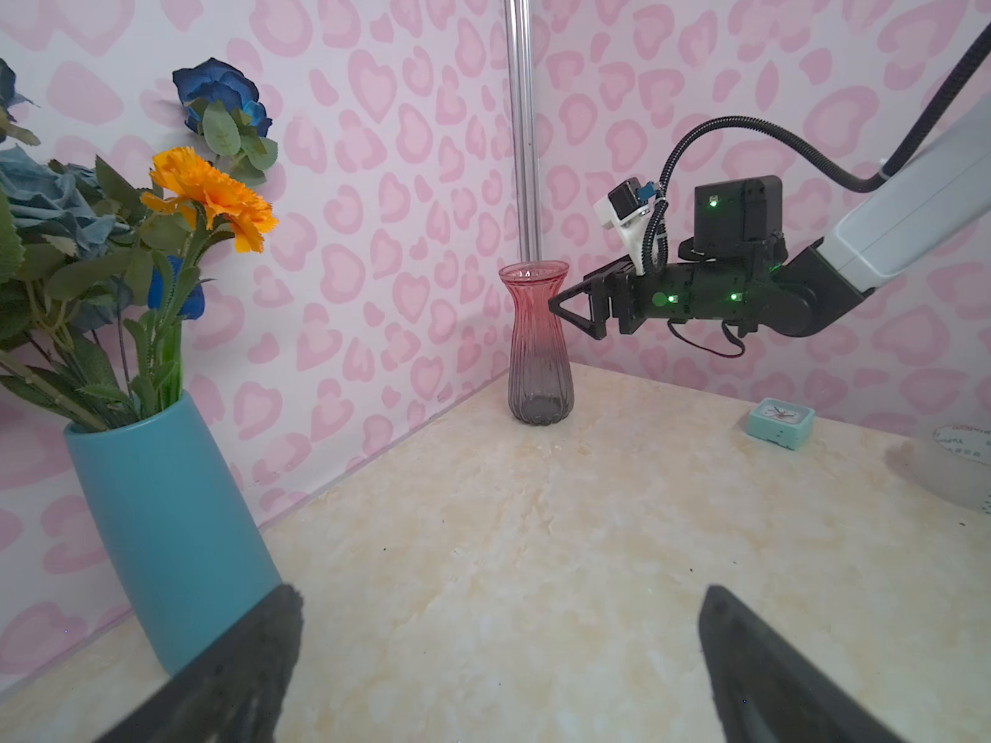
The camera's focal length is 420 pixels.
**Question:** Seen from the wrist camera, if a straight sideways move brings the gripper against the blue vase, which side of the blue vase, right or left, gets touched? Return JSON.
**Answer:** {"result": "right"}

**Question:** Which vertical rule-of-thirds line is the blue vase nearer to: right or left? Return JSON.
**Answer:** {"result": "left"}

